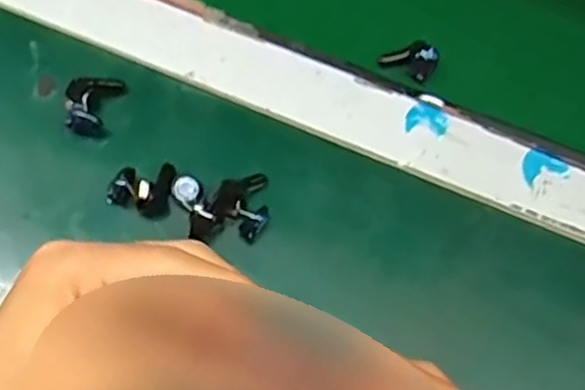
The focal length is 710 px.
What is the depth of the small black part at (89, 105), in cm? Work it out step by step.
Edge pixels: (64, 92), (126, 92)
Actual size ≈ 3.2 cm
Size in the image = 126 - 64 = 62 px
Distance from the camera = focal length · actual size / size in the image = 710 · 3.2 / 62 = 36.6 cm
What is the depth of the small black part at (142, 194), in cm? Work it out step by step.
Edge pixels: (107, 191), (171, 191)
Actual size ≈ 3.2 cm
Size in the image = 171 - 107 = 64 px
Distance from the camera = focal length · actual size / size in the image = 710 · 3.2 / 64 = 35.5 cm
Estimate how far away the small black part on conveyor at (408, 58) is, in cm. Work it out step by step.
Edge pixels: (382, 54), (431, 75)
Actual size ≈ 2.9 cm
Size in the image = √((431 - 382)² + (75 - 54)²) = 53 px
Distance from the camera = focal length · actual size / size in the image = 710 · 2.9 / 53 = 38.8 cm
